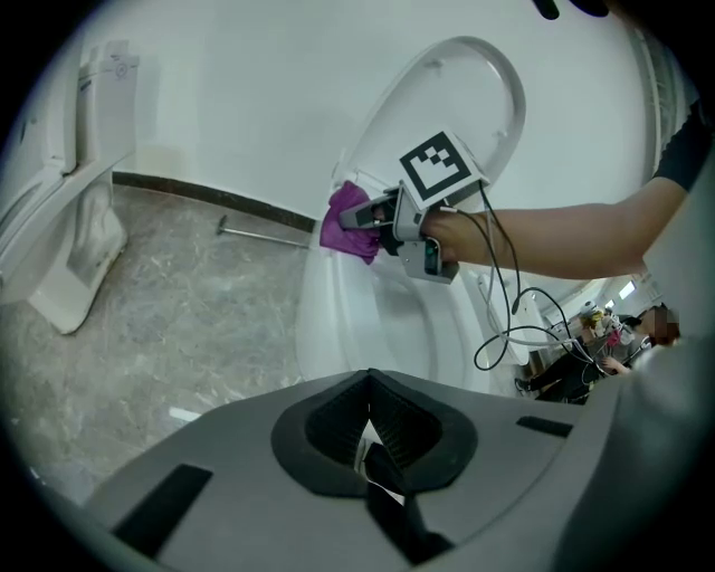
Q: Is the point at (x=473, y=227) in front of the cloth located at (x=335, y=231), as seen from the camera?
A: yes
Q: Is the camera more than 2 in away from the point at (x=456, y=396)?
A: yes
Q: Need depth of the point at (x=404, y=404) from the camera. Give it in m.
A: 0.070 m or so.
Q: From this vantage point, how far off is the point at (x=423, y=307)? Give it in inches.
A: Its depth is about 18.9 in.
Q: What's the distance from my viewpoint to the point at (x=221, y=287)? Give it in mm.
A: 527 mm.
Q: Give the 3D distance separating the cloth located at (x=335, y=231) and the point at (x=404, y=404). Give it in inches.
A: Around 9.2 in, point to point.
